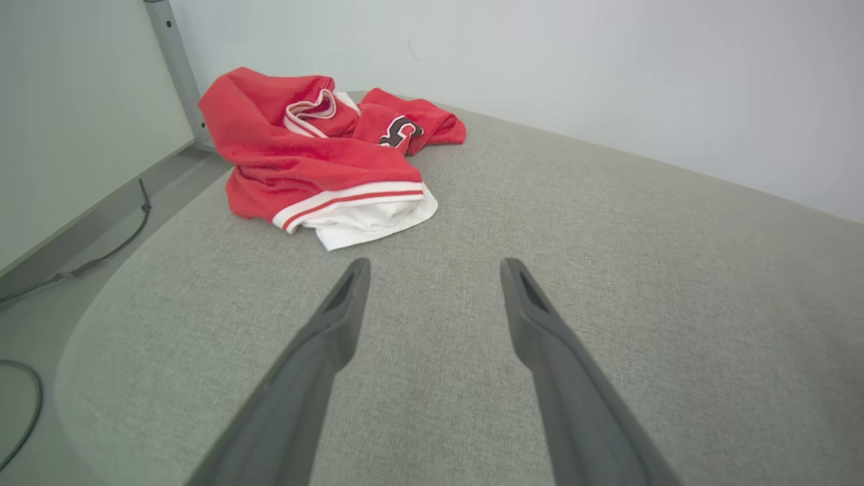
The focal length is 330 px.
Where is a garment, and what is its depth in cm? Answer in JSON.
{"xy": [316, 147], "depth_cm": 27.3}
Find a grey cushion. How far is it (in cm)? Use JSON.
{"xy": [700, 275], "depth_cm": 28.6}
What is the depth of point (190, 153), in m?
0.896
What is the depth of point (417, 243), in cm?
27.5
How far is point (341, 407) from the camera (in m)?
0.198
